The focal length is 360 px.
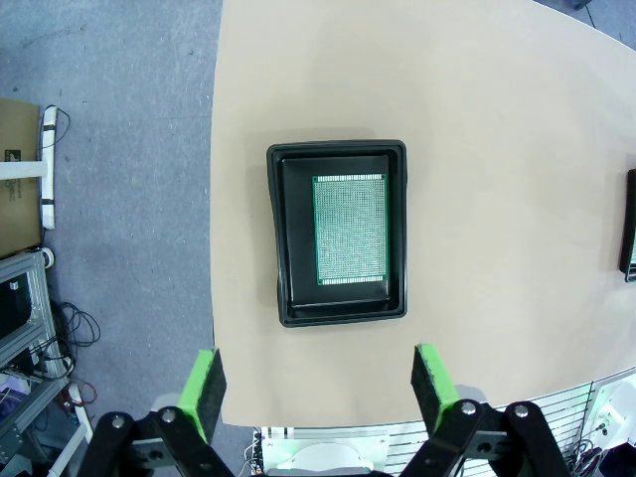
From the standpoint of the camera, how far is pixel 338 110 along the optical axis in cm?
36.4

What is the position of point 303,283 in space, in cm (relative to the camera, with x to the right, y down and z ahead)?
(-1.6, 4.5, 39.5)

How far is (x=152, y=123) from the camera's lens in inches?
45.36

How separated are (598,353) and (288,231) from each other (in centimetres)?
56.6

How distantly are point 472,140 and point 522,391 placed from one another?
1.254 feet

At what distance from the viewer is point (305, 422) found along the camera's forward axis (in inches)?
17.19

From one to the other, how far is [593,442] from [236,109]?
1.160m

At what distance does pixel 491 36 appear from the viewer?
357mm

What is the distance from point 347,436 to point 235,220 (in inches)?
18.17

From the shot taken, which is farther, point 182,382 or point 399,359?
point 182,382

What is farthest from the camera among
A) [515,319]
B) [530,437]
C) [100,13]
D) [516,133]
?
[100,13]

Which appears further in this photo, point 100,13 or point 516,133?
point 100,13

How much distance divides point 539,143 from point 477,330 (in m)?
0.257

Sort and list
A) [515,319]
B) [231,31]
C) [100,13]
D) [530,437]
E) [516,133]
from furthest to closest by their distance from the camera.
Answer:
[100,13] → [515,319] → [516,133] → [231,31] → [530,437]

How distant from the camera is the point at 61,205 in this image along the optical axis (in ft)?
3.858

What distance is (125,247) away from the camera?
123.6 cm

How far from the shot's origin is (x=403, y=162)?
1.138ft

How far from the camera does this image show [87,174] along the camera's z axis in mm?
1164

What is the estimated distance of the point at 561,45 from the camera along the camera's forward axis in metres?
0.362

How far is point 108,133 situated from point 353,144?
1189 mm

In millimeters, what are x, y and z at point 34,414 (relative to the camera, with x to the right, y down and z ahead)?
(-1105, 667, 952)

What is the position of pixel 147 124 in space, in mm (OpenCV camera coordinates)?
(-620, -430, 1152)

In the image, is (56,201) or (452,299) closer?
(452,299)
